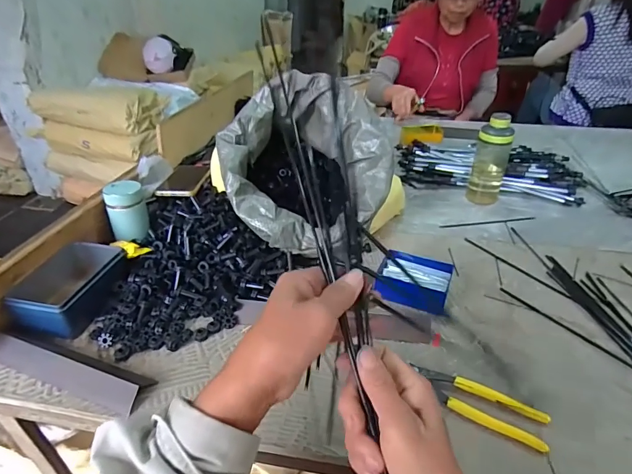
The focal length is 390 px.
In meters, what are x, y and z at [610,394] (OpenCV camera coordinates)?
(0.363, 0.194, 0.479)

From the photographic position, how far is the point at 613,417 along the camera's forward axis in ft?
1.495

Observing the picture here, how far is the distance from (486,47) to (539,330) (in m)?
1.477

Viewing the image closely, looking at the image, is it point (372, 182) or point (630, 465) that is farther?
point (372, 182)

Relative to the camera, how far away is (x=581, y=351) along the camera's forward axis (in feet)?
1.709

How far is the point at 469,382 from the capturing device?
0.477 metres

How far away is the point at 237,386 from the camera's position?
231 millimetres

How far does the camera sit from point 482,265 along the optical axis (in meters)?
0.708

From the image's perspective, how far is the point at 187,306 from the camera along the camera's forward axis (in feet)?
1.931

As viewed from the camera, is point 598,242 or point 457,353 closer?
point 457,353

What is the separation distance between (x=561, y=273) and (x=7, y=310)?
2.898ft

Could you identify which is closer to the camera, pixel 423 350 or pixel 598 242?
pixel 423 350

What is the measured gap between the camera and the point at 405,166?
1009 mm

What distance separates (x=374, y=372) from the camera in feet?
0.893

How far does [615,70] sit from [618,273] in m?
2.091

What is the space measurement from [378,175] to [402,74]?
1164 millimetres

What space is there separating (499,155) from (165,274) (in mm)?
726

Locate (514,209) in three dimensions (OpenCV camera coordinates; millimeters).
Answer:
(458, -63, 897)

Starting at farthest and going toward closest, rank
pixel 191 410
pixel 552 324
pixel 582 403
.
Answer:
pixel 552 324
pixel 582 403
pixel 191 410

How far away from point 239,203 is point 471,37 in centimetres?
144.7

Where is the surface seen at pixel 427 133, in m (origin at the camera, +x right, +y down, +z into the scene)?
(0.344, -0.321, 1.200)

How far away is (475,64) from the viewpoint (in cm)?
165.8

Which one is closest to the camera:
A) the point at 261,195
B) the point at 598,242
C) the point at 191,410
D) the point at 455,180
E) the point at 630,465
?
the point at 191,410
